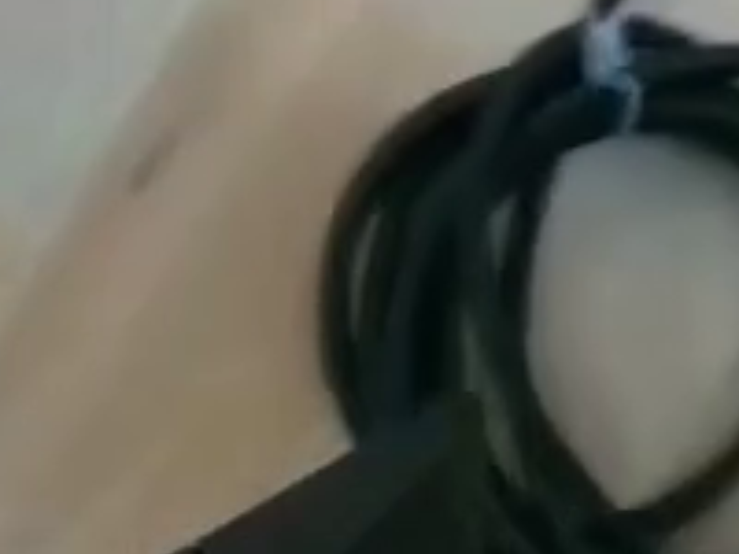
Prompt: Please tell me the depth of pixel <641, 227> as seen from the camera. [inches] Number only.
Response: 6.6

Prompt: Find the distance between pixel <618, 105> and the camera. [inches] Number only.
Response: 5.9

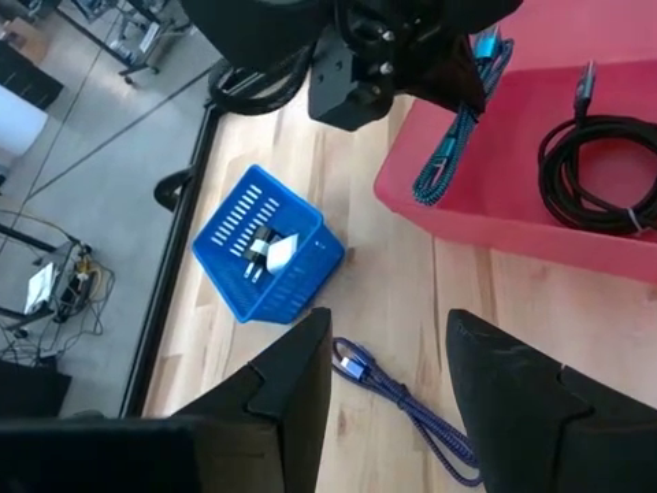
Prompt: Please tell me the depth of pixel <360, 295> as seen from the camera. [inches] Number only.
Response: 14.9

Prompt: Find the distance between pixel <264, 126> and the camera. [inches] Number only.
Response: 24.2

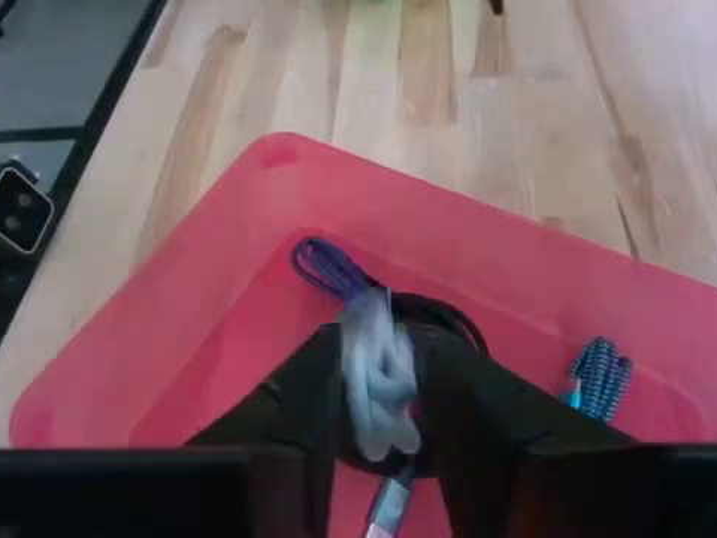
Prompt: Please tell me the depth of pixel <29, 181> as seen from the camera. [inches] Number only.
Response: 11.9

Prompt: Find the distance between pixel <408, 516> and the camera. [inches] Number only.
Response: 8.3

